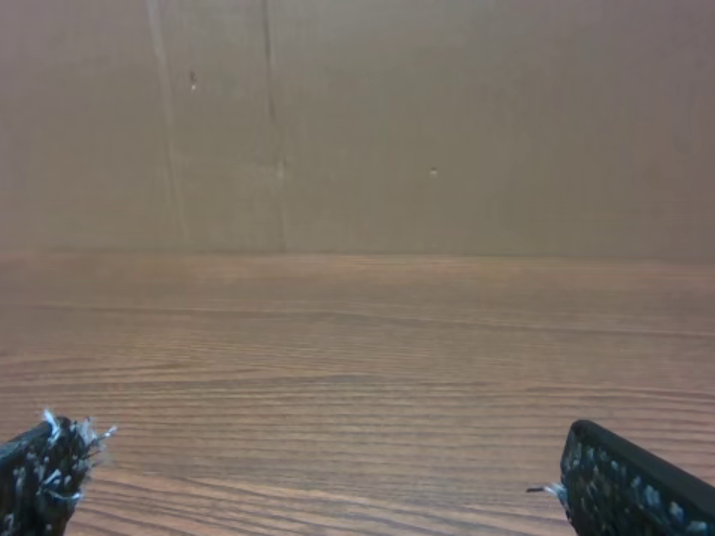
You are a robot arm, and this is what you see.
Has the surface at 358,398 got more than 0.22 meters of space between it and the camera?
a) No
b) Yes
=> b
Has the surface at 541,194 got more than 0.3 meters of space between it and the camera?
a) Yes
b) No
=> a
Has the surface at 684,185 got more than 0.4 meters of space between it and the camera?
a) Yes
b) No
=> a
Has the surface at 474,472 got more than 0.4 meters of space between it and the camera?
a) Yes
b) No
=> b
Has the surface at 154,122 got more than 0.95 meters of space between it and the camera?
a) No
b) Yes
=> a
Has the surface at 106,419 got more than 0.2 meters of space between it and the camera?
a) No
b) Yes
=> b
